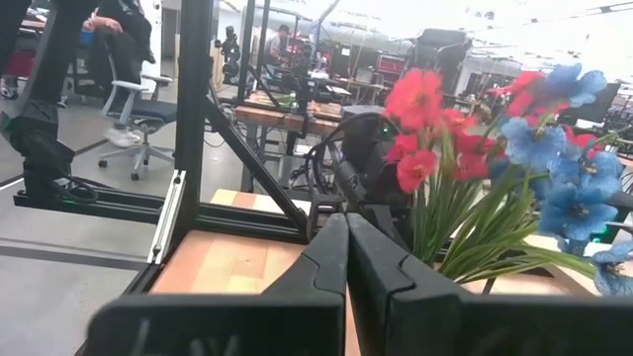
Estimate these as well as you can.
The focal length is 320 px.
> In this picture, how far from the camera is the surface at x=38, y=78?
51.3 centimeters.
> The surface at x=101, y=131 vs the surface at x=128, y=157: is the first one nearer the camera?
nope
> Estimate the distance between the camera and the surface at x=348, y=237.
The surface at x=348, y=237 sits about 8.6 centimeters away.
